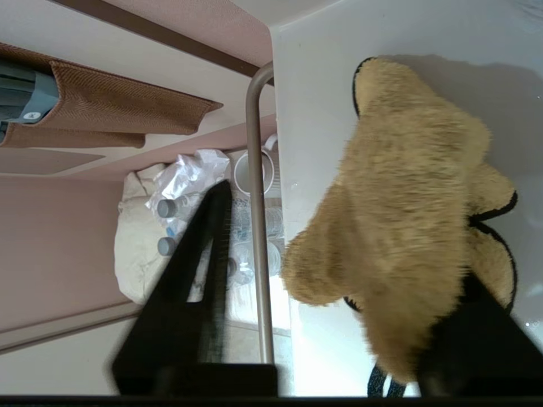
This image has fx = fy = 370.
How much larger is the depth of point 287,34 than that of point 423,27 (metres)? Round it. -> About 0.06 metres
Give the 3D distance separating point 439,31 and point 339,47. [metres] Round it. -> About 0.07 metres
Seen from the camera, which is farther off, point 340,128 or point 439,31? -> Point 340,128
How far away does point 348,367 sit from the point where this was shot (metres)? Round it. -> About 0.24 metres
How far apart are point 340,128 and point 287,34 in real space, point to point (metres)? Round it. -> About 0.09 metres
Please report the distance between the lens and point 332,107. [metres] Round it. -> About 0.26 metres
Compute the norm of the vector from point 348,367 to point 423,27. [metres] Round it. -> About 0.22 metres
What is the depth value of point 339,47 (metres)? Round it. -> About 0.25 metres
